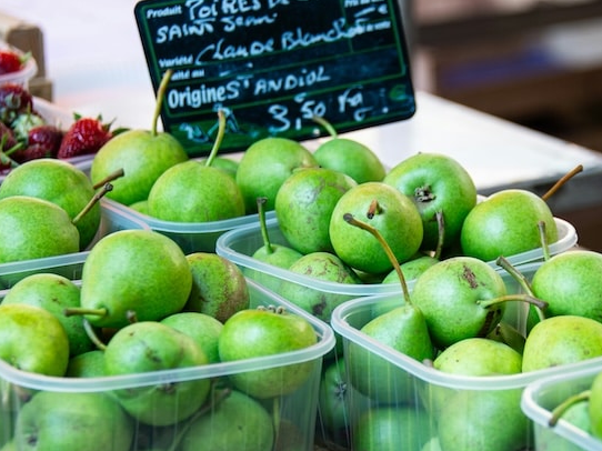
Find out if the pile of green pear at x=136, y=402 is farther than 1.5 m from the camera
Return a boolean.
false
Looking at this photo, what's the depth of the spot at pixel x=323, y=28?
1.271 m
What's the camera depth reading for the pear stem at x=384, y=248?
1.028 m
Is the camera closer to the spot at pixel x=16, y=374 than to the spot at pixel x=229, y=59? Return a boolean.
true
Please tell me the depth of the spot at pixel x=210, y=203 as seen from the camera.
1.135 m
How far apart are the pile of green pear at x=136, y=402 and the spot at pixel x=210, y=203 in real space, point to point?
0.231 m
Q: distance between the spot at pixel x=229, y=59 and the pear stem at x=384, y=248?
0.266 m
